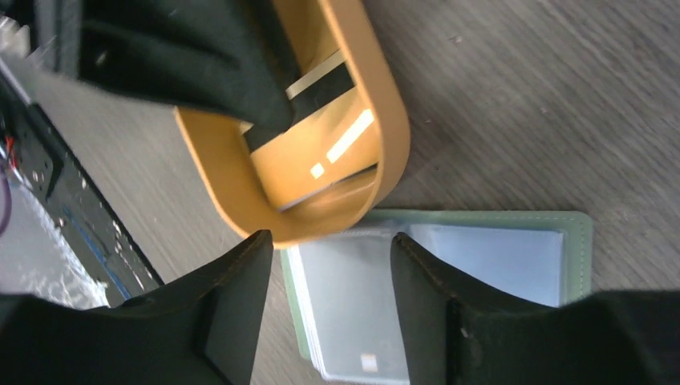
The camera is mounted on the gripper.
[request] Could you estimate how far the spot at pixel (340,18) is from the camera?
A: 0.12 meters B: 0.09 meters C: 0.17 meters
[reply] A
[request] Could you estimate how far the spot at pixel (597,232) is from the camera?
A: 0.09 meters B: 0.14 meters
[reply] B
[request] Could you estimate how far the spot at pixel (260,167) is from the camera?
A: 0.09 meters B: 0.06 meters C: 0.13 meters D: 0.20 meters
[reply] D
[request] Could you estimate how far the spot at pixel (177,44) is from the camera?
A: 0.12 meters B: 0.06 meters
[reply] A
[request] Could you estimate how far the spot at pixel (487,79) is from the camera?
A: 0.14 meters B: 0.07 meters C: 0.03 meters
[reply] A
